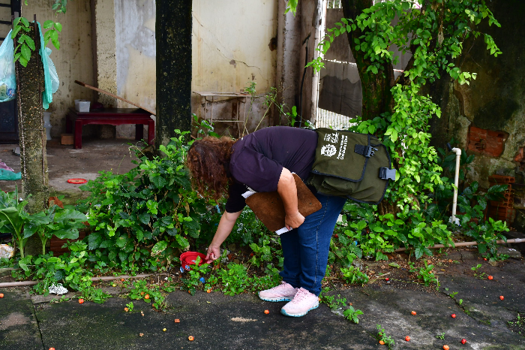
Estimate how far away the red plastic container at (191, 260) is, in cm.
387.3
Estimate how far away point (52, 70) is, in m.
4.090
